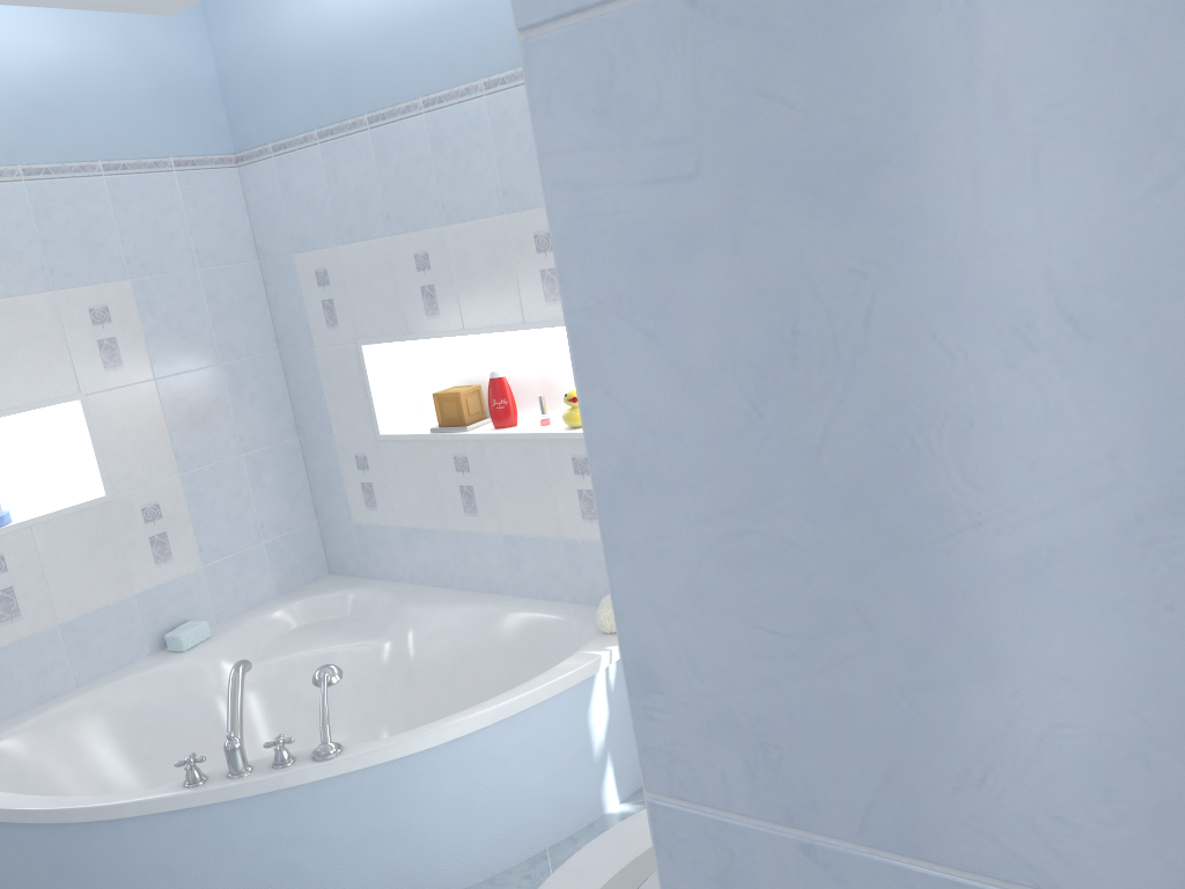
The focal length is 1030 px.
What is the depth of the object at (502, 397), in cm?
331.0
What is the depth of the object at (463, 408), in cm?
345.8
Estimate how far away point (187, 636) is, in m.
3.429
